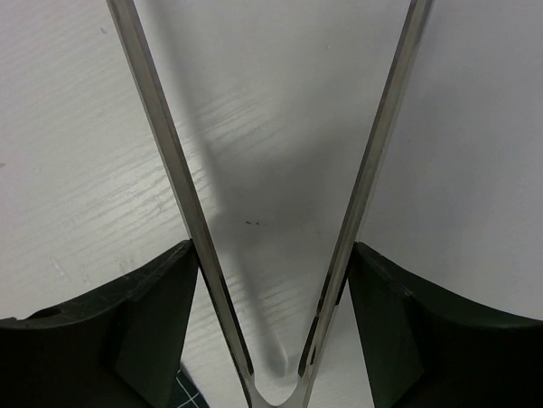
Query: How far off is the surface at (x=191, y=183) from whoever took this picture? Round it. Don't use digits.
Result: Six inches.
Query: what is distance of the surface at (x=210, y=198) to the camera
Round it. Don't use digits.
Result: Six inches.
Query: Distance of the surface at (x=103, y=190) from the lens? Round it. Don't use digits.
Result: Six inches.
